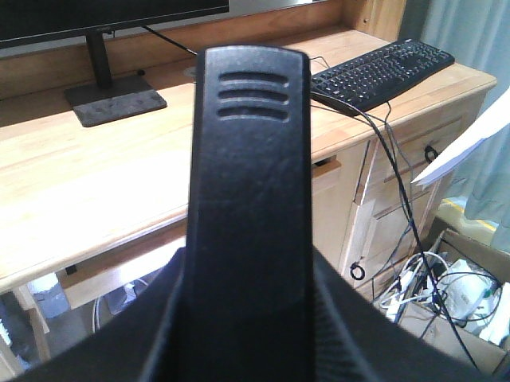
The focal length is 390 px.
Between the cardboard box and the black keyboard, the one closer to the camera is the black keyboard.
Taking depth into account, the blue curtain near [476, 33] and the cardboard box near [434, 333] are 39.4 inches apart.
